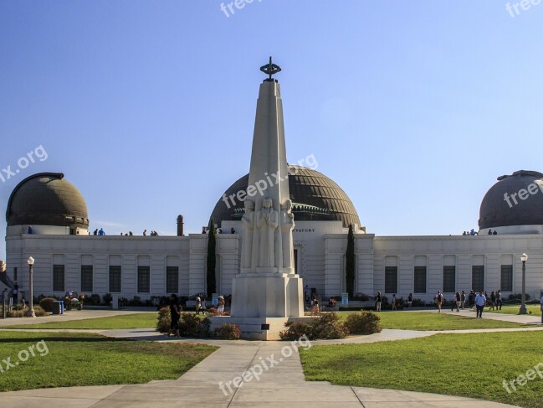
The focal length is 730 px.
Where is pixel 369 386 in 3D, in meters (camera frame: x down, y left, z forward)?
(3.34, -1.79, 13.33)

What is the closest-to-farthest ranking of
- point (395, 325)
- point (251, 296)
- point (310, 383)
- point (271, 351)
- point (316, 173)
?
point (310, 383)
point (271, 351)
point (251, 296)
point (395, 325)
point (316, 173)

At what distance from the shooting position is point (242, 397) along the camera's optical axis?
1227 cm

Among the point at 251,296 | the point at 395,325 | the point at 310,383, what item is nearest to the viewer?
the point at 310,383

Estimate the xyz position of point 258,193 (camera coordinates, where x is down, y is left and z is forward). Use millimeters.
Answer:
(-393, 452, 26439)

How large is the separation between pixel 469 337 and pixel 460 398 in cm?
1221

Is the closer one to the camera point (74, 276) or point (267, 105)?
point (267, 105)

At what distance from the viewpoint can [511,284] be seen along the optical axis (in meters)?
61.3

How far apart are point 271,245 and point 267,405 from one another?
1444 cm

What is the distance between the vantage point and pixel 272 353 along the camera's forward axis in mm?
19004

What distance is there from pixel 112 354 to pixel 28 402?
20.2 feet

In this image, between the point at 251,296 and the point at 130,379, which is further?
the point at 251,296

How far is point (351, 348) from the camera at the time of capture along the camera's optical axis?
1999 cm

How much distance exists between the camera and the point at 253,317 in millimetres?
25224

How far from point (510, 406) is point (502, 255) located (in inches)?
2066

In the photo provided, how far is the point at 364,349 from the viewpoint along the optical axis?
19.5m

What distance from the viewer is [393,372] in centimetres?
1490

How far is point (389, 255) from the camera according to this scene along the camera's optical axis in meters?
62.3

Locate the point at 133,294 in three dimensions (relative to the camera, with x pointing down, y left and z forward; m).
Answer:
(7.61, 11.62, 61.84)

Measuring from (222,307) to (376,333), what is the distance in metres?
10.9

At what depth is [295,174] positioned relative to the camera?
238 feet

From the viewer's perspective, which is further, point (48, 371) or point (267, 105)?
point (267, 105)

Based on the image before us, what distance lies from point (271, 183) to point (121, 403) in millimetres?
15500
